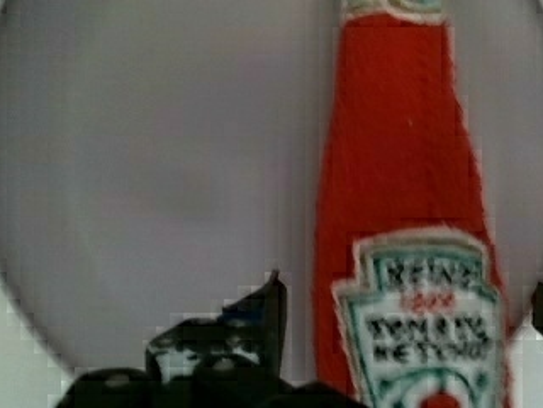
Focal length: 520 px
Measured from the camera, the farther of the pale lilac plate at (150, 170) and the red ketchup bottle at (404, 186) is the pale lilac plate.
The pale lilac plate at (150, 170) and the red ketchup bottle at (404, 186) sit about 106 mm from each other.
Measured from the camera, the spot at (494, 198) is 211 mm away.
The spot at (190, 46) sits 221 mm from the camera.
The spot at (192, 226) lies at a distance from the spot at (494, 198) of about 126 mm.
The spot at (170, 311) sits 222 mm from the camera.
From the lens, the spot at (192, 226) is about 222 mm away.
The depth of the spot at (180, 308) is 222 mm.
